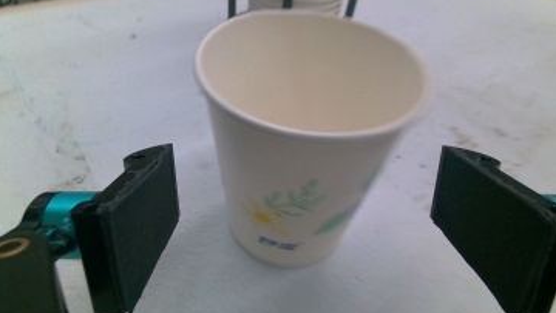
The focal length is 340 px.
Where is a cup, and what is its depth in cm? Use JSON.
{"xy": [312, 82], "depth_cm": 13.4}
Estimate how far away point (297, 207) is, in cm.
10.7
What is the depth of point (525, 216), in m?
0.07
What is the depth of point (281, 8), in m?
0.23
